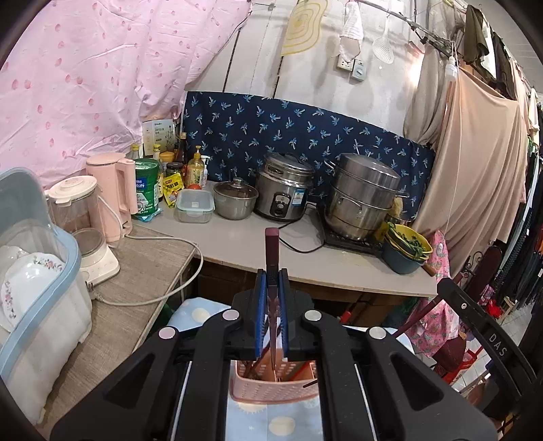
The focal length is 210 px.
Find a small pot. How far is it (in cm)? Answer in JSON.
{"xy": [234, 198], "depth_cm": 79.2}
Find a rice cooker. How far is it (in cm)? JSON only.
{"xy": [283, 186], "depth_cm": 82.1}
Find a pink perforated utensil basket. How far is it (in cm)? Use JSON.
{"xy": [244, 389], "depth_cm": 25.3}
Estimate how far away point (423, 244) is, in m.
0.754
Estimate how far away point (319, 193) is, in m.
1.133
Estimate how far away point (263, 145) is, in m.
1.031
